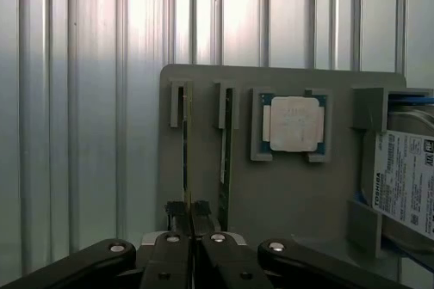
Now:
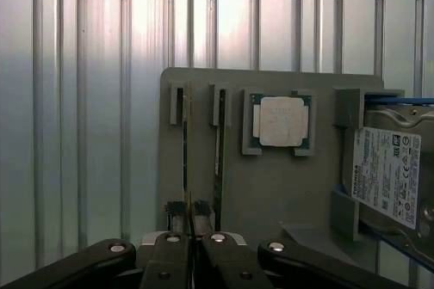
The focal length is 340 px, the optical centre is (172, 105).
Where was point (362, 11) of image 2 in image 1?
[382, 3]
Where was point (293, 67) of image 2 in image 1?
[306, 64]
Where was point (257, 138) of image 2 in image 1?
[268, 143]
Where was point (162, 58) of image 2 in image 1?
[161, 53]
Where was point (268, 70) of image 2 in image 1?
[278, 67]
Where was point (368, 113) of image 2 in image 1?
[392, 115]
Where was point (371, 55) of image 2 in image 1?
[392, 51]
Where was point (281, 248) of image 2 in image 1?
on the gripper
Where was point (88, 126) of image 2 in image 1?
[80, 129]
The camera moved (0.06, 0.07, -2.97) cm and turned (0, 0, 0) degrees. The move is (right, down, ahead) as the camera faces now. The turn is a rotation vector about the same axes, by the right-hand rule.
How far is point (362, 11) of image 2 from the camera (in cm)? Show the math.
Match in image 1: (382, 3)
Lens distortion: small
Without the rotation = (382, 3) rotated by (0, 0, 0) degrees = (382, 3)
Parallax in x = 382 - 362 = 20 px
Pixels from centre = 382 - 172 = 210 px
Depth = (focal length * move right - pixels from centre * move ahead) / parallax = (340 * 0.06 - 210 * (-2.97)) / 20 = (20.4 - (-623.7)) / 20 = 644.1 / 20 = 32.2 cm
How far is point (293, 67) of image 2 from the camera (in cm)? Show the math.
Match in image 1: (306, 64)
Lens distortion: small
Without the rotation = (306, 64) rotated by (0, 0, 0) degrees = (306, 64)
Parallax in x = 306 - 293 = 13 px
Pixels from centre = 306 - 172 = 134 px
Depth = (focal length * move right - pixels from centre * move ahead) / parallax = (340 * 0.06 - 134 * (-2.97)) / 13 = (20.4 - (-397.98)) / 13 = 418.38 / 13 = 32.2 cm
